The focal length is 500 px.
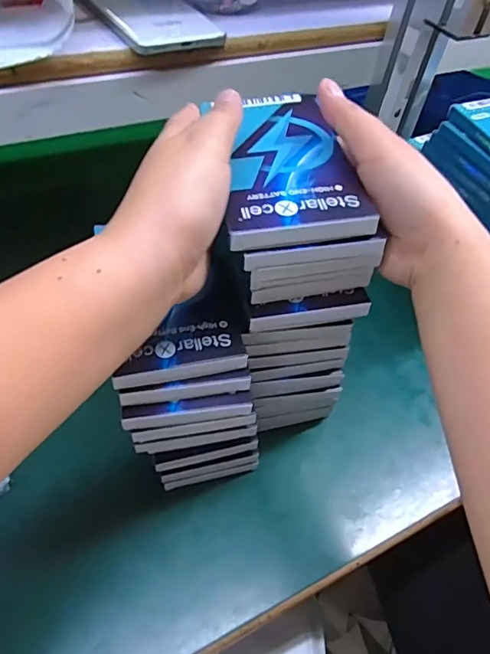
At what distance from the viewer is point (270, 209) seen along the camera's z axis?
252 millimetres

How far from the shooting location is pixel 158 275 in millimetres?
215

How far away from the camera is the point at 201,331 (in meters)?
0.29

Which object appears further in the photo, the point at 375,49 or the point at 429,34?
the point at 375,49

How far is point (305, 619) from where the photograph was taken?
1.607 ft

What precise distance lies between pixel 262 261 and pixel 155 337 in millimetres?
78

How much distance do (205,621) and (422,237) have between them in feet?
1.02

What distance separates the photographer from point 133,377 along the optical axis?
274 millimetres

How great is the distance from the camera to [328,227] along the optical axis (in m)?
0.25

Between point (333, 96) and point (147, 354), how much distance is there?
17.8cm

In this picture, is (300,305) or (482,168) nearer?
(300,305)

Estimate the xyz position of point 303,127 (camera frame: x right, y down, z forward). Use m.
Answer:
(0.036, -0.123, 0.306)

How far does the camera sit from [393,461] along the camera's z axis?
0.42 meters

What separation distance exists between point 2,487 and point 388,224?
0.33 m

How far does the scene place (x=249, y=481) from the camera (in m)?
0.40

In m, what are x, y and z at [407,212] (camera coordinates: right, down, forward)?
(0.083, -0.058, 0.253)

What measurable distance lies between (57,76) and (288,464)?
0.34m

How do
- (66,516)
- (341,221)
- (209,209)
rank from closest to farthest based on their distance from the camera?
(209,209) → (341,221) → (66,516)

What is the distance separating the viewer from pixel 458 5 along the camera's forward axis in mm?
376

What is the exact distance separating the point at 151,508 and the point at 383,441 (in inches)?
7.94

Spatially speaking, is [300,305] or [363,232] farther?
[300,305]

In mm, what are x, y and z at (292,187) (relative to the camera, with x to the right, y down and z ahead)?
(25, -74, 264)

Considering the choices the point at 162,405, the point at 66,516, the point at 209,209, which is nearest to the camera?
the point at 209,209
